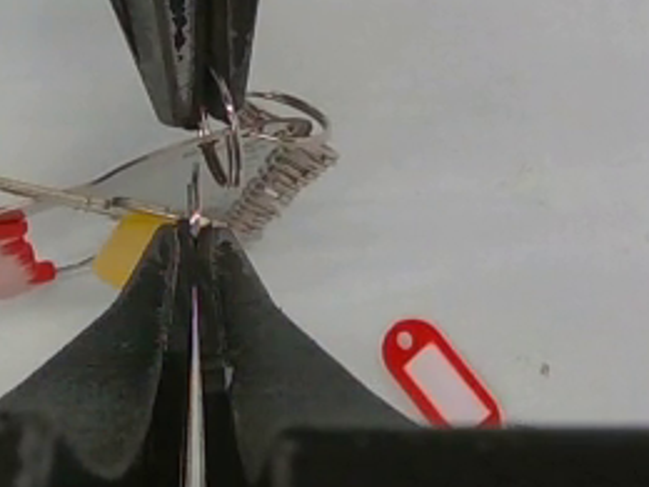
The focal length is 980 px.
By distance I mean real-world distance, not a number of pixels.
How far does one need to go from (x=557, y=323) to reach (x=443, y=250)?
4.9 centimetres

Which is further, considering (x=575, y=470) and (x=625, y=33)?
(x=625, y=33)

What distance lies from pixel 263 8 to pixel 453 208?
97mm

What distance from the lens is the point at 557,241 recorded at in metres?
0.36

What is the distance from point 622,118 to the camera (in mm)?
384

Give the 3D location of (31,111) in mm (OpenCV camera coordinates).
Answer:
(-94, -42, 303)

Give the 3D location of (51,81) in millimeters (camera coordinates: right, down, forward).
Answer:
(-89, -52, 306)

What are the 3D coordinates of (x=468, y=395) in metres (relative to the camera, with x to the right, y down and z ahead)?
(0.046, 0.049, 0.334)

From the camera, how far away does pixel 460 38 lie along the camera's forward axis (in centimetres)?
36.5

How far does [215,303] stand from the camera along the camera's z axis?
4.29 inches

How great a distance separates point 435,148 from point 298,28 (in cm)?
6.5

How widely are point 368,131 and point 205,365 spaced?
0.26 meters

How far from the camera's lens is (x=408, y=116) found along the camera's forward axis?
351mm

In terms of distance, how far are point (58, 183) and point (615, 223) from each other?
0.20m

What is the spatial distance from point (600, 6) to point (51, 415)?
35.5cm

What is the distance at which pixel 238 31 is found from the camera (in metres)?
0.15

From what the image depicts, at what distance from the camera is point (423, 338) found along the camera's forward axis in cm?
33.5

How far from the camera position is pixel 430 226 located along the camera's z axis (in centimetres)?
34.7

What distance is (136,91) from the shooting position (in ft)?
1.04

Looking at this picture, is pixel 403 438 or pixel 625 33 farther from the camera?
pixel 625 33
